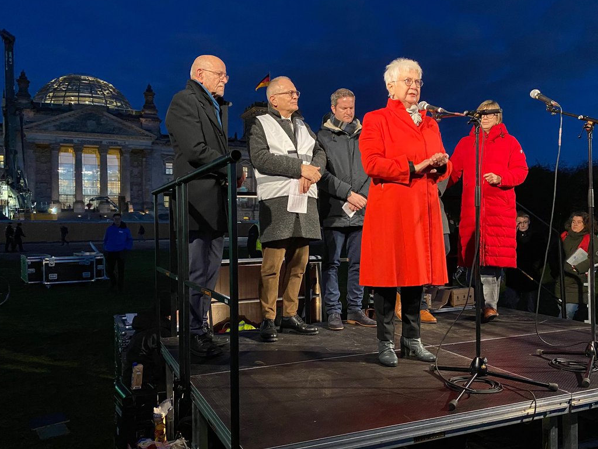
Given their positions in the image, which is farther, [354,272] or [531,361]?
[354,272]

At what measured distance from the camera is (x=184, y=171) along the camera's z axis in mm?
4233

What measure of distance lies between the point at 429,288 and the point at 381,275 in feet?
10.9

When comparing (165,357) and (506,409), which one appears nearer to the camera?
(506,409)

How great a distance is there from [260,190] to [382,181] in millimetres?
1290

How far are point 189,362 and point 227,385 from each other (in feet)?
1.05

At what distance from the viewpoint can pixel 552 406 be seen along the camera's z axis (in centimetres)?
299

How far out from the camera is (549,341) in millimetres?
4521

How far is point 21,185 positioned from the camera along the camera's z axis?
52.8 m

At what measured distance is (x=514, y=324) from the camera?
5248mm

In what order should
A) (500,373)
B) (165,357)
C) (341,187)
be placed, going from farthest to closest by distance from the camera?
(341,187), (165,357), (500,373)

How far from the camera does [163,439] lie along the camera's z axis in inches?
149

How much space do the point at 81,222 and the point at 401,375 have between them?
42.6 meters

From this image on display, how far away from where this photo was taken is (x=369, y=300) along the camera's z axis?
7.37 metres

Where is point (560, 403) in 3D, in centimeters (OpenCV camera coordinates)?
(152, 104, 302)

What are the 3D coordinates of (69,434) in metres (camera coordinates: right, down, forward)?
(-2.09, 1.92, 4.86)

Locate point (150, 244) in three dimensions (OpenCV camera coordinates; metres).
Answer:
(-10.38, 1.40, 37.41)

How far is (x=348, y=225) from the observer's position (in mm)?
5372

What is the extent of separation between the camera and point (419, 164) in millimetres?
3599

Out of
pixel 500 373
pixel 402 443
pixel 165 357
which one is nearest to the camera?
pixel 402 443

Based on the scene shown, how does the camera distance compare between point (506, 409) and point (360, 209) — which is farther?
point (360, 209)

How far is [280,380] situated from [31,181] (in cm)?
7992

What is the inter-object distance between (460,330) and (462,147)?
1929mm
